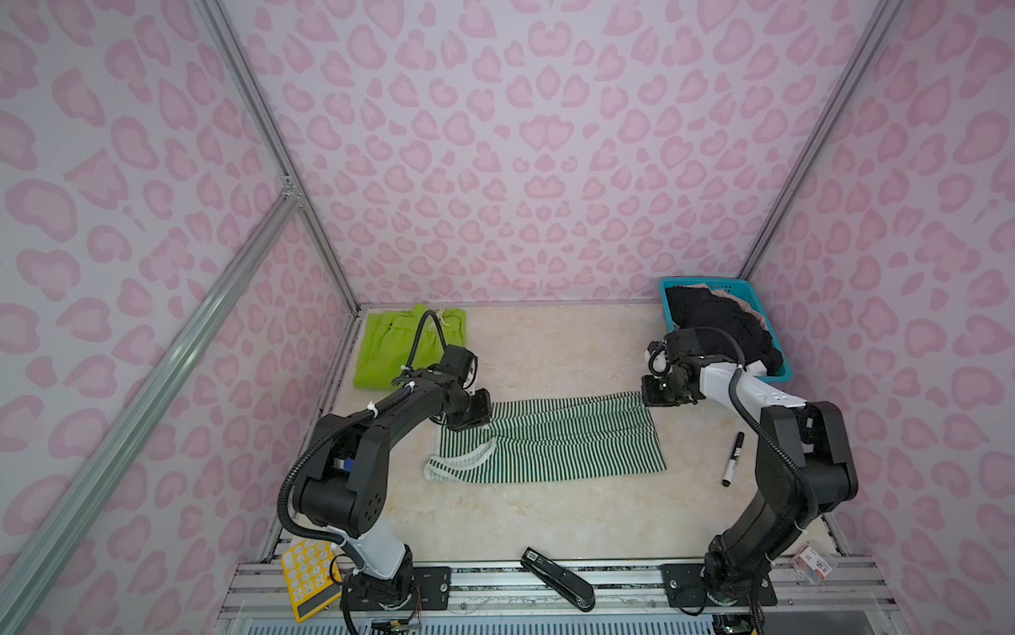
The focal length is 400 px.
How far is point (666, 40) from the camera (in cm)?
76.6
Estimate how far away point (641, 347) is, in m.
1.130
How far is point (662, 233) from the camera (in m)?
1.078
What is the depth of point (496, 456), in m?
0.915
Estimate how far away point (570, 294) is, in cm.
124.0
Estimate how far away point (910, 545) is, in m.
0.706
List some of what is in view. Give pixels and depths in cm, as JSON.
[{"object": "teal plastic laundry basket", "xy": [744, 291], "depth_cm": 113.2}, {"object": "small white red box", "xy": [808, 565], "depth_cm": 75.3}, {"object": "black stapler", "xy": [573, 589], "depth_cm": 69.8}, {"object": "black garment in basket", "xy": [754, 345], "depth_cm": 99.3}, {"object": "pink garment in basket", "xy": [720, 292], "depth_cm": 114.7}, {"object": "aluminium base rail", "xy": [855, 599], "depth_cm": 73.5}]
